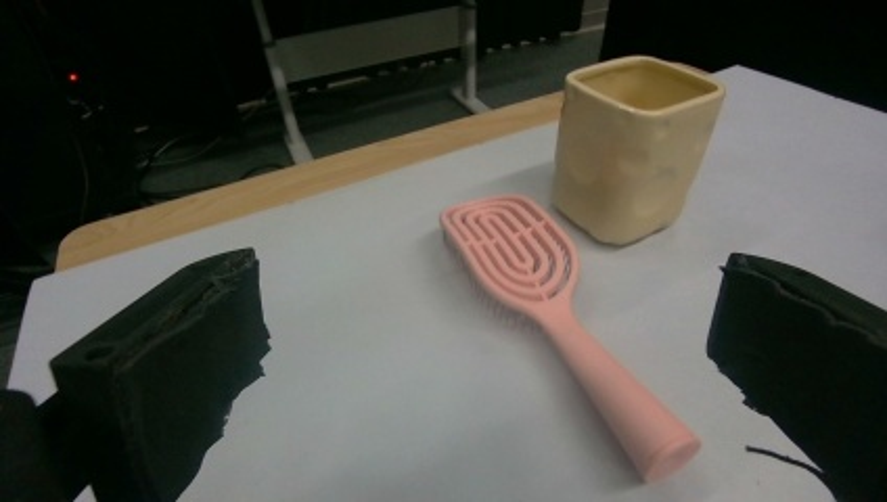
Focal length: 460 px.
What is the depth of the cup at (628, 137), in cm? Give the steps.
True span ~ 13.8 cm
Opposite edges: (595, 237), (655, 58)
Span in the image = sqrt((655 - 595)**2 + (237 - 58)**2) = 189 px
Distance from the camera = focal length * true span / span in the image = 460 * 13.8 / 189 = 33.6 cm
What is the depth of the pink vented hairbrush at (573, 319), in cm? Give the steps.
True span ~ 21.3 cm
Opposite edges: (473, 200), (689, 457)
Span in the image = sqrt((689 - 473)**2 + (457 - 200)**2) = 336 px
Distance from the camera = focal length * true span / span in the image = 460 * 21.3 / 336 = 29.2 cm
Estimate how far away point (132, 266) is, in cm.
35.2
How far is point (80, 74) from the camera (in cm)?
150.9
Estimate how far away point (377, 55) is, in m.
1.73
